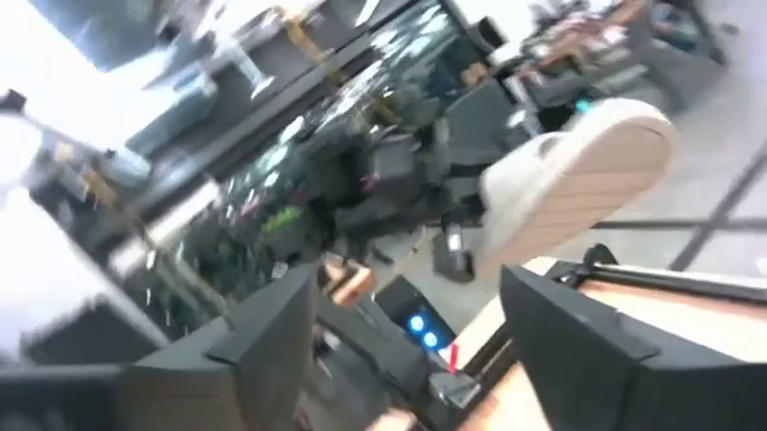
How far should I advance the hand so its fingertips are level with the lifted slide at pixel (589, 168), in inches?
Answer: Around 7.0 inches
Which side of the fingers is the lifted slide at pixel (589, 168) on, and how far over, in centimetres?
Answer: Right by 13.9 centimetres
